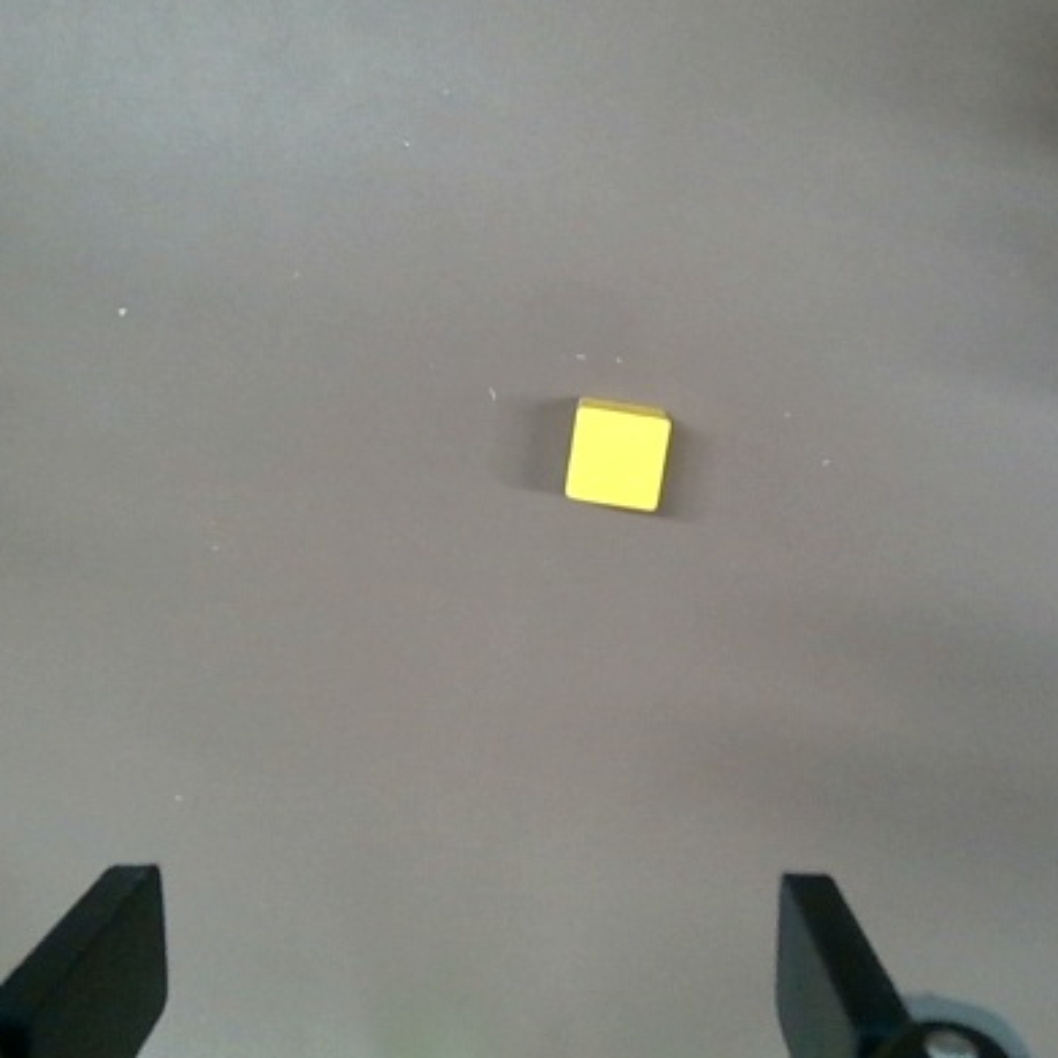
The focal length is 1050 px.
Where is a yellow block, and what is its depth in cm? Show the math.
Position in the image: (618, 447)
Edges: (610, 503), (626, 404)
Apparent size = √((626 − 610)² + (503 − 404)²) = 100 px
Real size ≈ 5.3 cm
Depth = focal length × real size ÷ apparent size = 1050 × 5.3 ÷ 100 = 55.6 cm
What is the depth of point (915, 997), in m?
0.668
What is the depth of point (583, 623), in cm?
62.9
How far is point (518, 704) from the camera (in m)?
0.643
